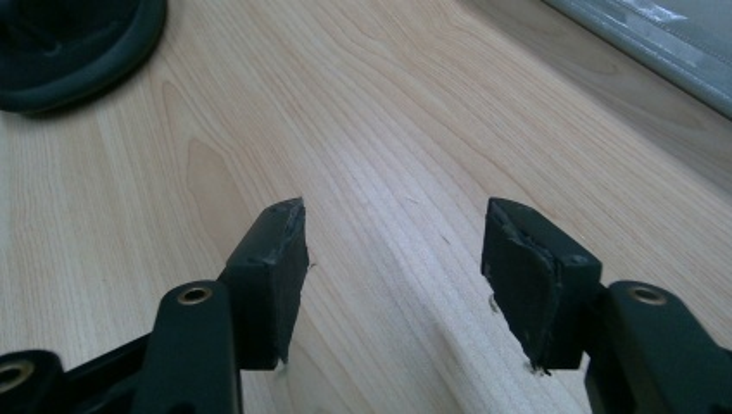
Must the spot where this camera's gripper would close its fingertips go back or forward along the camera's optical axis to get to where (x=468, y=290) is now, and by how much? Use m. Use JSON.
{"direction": "forward", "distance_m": 0.044}

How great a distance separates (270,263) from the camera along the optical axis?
71 mm

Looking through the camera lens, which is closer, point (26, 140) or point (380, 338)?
point (380, 338)

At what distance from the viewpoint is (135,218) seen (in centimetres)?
19.1

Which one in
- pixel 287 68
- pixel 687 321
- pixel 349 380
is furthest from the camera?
pixel 287 68

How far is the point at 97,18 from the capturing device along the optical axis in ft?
0.82

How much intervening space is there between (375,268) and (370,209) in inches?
1.17

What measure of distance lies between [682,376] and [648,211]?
14.4 cm

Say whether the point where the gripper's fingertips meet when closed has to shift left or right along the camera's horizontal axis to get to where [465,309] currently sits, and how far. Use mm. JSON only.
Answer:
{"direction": "right", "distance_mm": 32}

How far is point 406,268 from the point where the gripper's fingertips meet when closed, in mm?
57

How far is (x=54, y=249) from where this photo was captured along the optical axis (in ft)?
0.61

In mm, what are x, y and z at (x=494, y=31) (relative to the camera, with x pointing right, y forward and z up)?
(82, 236, 110)

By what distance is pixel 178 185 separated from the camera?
0.652ft

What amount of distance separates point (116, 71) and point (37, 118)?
0.187 ft

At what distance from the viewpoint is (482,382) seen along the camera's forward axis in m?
0.14

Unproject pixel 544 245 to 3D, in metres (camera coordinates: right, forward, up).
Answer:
(0.036, 0.075, -0.008)

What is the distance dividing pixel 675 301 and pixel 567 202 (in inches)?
4.53

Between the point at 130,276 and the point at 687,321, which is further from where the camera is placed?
the point at 130,276

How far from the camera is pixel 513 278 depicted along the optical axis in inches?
3.32

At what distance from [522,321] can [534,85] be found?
0.17 meters

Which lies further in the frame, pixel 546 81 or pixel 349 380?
pixel 546 81

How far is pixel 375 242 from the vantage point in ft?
0.56

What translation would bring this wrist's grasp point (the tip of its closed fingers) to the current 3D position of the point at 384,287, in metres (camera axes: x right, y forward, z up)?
(-0.001, 0.049, -0.028)

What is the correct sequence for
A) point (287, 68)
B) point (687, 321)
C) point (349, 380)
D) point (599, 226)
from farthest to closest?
point (287, 68), point (599, 226), point (349, 380), point (687, 321)

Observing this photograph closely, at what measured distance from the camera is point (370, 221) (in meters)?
0.18

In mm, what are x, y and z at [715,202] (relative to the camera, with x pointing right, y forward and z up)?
(156, 166, 2)
